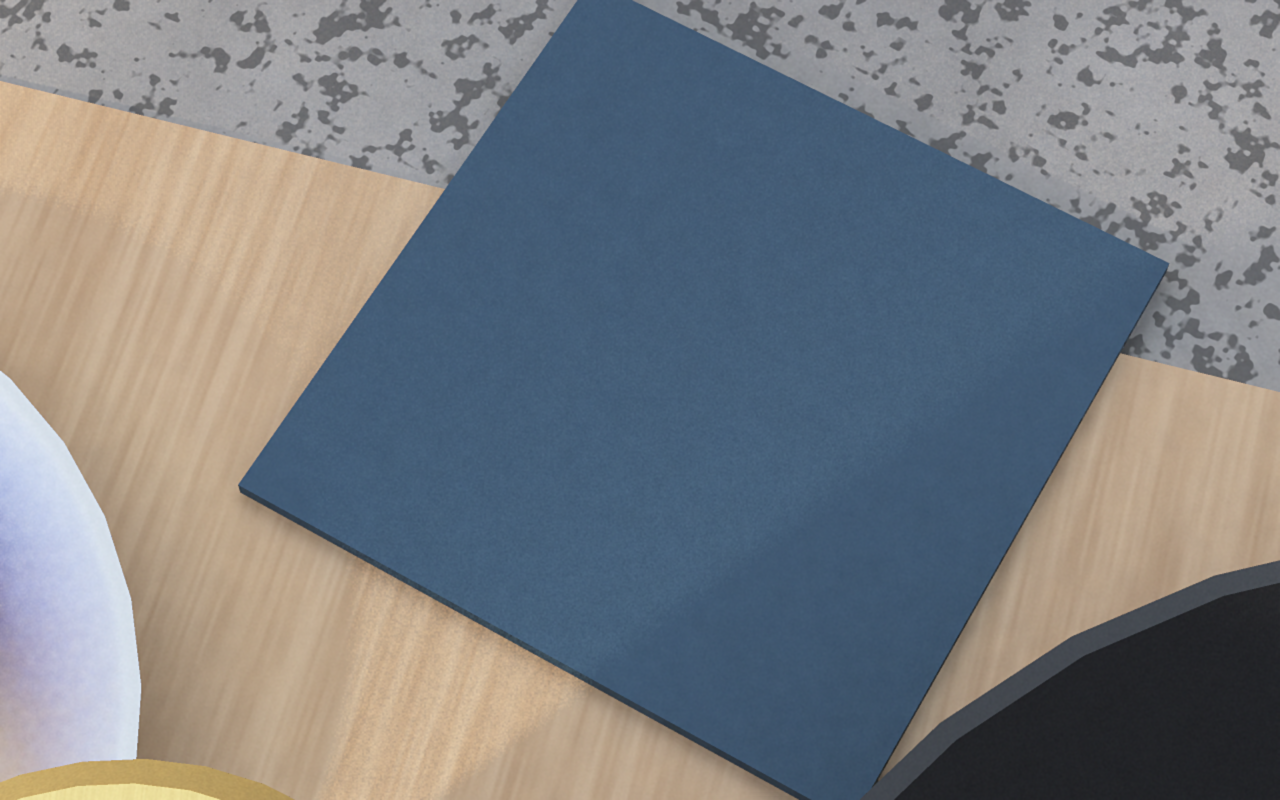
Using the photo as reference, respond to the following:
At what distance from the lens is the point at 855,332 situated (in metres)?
0.441

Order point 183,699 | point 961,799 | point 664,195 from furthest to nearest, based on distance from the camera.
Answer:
1. point 664,195
2. point 183,699
3. point 961,799

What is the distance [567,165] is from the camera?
1.488 feet

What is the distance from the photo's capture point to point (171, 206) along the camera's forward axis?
1.488 ft

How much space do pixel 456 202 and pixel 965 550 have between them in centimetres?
9.6

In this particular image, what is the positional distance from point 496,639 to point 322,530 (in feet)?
0.099

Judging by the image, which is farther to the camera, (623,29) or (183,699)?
(623,29)

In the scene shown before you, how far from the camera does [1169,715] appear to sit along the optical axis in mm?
385

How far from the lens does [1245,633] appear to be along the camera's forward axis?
38.2 cm

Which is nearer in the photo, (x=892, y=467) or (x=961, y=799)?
(x=961, y=799)

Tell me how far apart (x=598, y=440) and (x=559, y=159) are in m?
0.049

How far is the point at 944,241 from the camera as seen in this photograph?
0.448 meters

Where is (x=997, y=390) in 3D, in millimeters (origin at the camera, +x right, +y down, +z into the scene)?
(54, -1, 437)

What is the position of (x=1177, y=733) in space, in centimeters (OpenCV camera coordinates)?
(7.1, 4.4, 38.7)

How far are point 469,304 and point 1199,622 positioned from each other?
125 millimetres

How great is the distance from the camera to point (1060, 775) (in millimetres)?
382

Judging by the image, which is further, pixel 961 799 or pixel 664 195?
pixel 664 195

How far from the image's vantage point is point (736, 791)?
41.3cm

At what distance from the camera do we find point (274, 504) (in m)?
0.428

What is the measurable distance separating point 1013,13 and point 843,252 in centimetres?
5.5

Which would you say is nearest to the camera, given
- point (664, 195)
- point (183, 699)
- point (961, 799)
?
point (961, 799)

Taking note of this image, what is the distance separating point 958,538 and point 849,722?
0.108ft

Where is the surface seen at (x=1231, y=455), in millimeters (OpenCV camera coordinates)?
(88, 8, 436)
